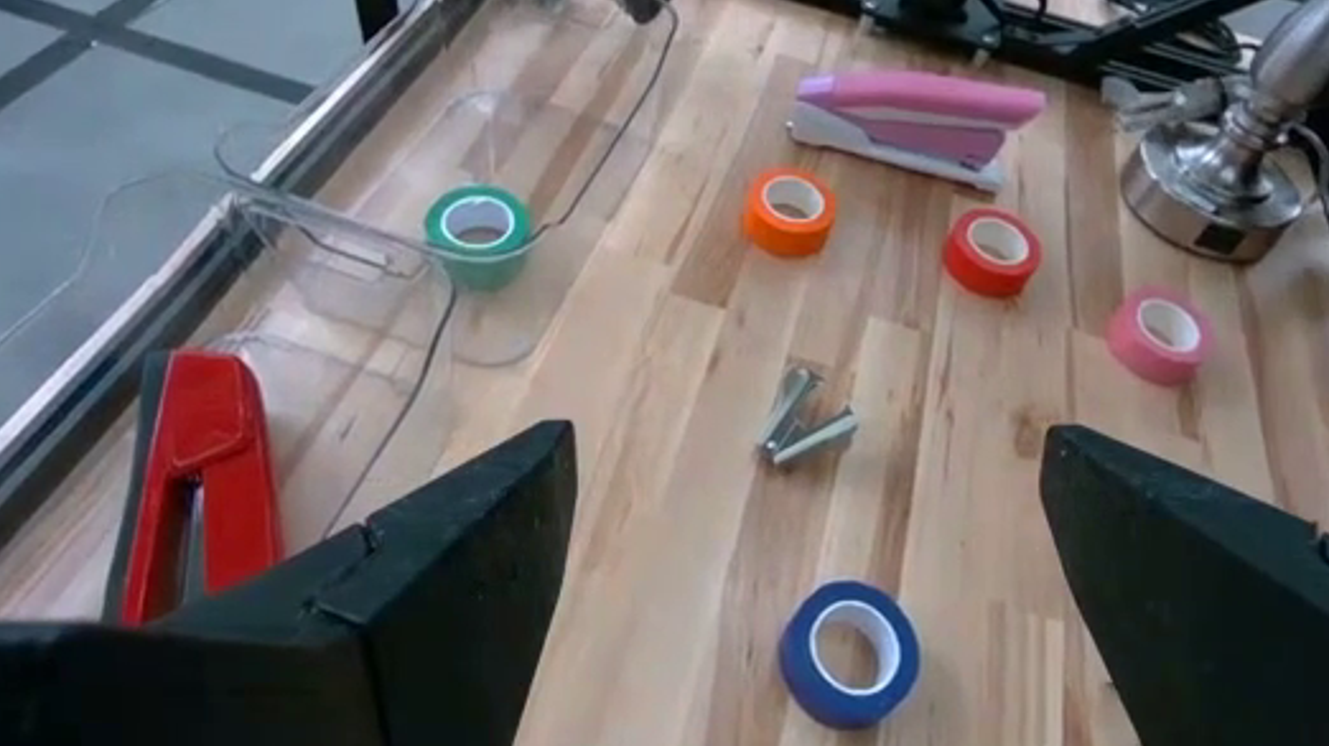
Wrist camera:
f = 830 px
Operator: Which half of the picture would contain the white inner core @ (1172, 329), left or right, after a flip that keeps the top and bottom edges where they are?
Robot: left
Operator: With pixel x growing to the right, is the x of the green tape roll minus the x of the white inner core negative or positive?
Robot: negative
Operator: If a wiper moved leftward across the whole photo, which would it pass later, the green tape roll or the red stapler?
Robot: the red stapler
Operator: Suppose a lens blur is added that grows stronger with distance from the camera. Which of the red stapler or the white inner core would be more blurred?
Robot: the white inner core
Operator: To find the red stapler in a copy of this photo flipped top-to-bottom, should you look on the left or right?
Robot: left
